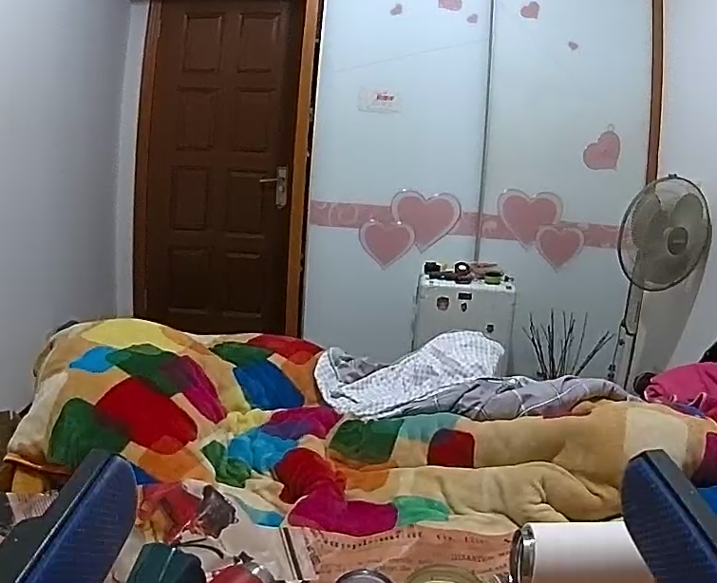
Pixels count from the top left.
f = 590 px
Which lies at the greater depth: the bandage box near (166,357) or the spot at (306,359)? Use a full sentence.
I'd need a view that shows the bandage box, and this one doesn't.
Report the depth value at the patchwork quilt near (284,420). Roughly is fine. Tell me briefly.
About 1.1 metres from the camera.
Can you tell how far the spot at (475,127) is from the camera? Roughly is fine. Tell me briefly.
Somewhere near 2.3 metres.
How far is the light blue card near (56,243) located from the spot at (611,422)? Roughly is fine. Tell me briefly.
I can't see the light blue card here.
The spot at (349,60) or the spot at (234,122), which one's closer? Tell me briefly.
The spot at (349,60), by the look of it.
